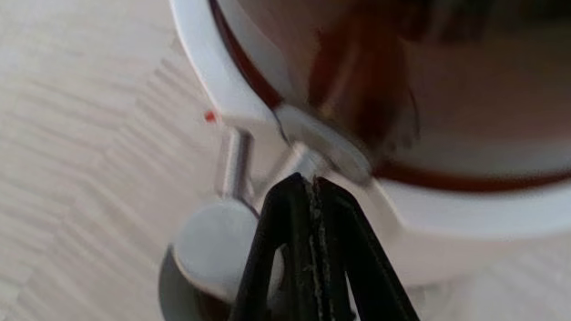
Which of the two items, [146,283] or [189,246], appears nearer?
[189,246]

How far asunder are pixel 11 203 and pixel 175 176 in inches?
5.07

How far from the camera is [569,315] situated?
39.7 cm

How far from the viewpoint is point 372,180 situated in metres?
0.184

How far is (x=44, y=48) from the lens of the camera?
1.551 feet

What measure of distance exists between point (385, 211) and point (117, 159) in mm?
304

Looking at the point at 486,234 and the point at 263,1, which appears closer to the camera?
the point at 263,1

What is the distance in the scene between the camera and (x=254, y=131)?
19.6 centimetres

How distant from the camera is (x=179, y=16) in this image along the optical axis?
0.683ft

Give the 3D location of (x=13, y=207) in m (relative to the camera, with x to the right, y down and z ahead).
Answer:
(-0.208, 0.036, 0.438)

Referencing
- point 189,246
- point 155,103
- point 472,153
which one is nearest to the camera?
point 189,246

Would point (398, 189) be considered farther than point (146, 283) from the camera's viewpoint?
No

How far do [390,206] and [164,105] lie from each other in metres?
0.304

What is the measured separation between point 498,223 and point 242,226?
0.271 feet

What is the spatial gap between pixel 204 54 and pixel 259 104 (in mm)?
26

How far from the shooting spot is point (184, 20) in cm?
20.7

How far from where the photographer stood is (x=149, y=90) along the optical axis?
45.8cm

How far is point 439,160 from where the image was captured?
0.170 metres

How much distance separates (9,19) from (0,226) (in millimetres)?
172

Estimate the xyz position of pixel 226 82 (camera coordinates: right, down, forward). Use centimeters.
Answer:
(-2.0, -2.5, 19.6)

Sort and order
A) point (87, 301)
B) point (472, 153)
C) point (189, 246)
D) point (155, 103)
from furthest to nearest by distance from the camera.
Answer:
point (155, 103), point (87, 301), point (472, 153), point (189, 246)

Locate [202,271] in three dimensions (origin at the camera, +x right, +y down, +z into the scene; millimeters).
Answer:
(-20, 27, 140)

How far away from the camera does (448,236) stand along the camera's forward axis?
0.589ft
